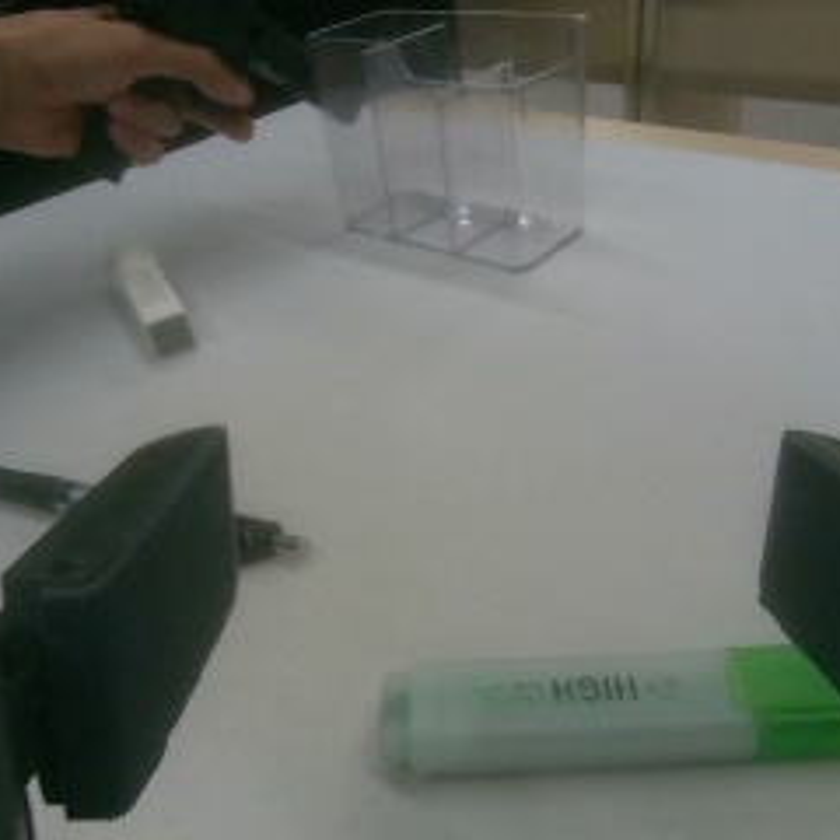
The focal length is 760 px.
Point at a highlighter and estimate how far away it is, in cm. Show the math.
Pixel: (649, 708)
Endpoints: (627, 656), (632, 764)
Apparent size = √((632 - 627)² + (764 - 656)²) = 108 px
Real size ≈ 2.3 cm
Distance = focal length × real size / apparent size = 760 × 2.3 / 108 = 16.2 cm
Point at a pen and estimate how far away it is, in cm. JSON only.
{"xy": [36, 491], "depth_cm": 26.3}
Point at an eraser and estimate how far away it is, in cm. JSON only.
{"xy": [148, 295], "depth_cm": 34.6}
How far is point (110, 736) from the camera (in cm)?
6.5
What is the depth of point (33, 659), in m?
0.06
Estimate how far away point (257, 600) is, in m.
0.22
